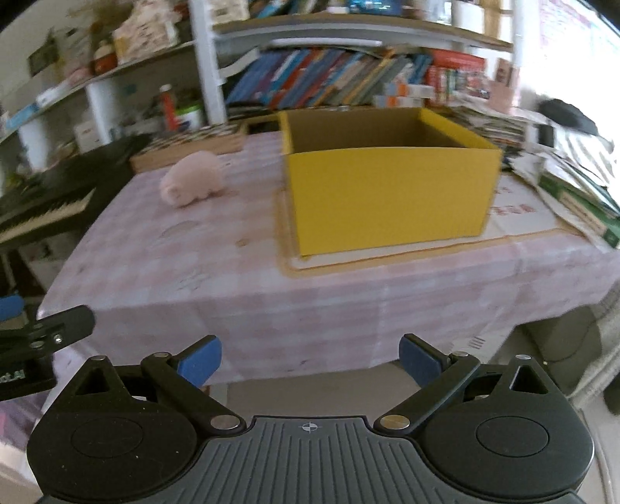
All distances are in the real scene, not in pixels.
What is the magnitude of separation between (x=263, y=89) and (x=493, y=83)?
666mm

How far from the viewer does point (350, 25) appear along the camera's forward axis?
23.30 inches

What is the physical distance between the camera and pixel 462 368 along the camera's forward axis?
0.08 m

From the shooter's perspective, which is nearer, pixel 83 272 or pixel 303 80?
pixel 83 272

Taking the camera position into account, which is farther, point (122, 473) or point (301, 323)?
point (301, 323)

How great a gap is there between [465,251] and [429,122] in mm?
226

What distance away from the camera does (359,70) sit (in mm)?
697

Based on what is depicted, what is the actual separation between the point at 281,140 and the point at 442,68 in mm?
589

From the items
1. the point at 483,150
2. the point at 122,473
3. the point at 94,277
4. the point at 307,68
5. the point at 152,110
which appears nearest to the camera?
the point at 122,473

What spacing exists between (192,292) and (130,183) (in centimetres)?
46.3

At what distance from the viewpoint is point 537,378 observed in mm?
61

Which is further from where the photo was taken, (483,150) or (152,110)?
(152,110)

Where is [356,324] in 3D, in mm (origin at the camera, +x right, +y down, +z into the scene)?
(52, 64, 325)

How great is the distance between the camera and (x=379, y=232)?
0.30m

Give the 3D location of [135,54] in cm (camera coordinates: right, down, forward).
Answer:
(-46.2, -56.0, 49.3)

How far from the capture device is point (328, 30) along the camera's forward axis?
0.66 meters

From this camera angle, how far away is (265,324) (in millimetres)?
310

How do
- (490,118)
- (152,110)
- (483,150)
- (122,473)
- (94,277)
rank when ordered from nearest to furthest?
1. (122,473)
2. (483,150)
3. (94,277)
4. (490,118)
5. (152,110)

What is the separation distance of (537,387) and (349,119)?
1.439 ft

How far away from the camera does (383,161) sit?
0.810 ft

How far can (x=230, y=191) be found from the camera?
45.4 centimetres

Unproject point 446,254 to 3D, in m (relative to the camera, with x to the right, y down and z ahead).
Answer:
(0.155, -0.016, 0.306)

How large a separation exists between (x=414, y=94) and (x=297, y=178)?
2.301ft
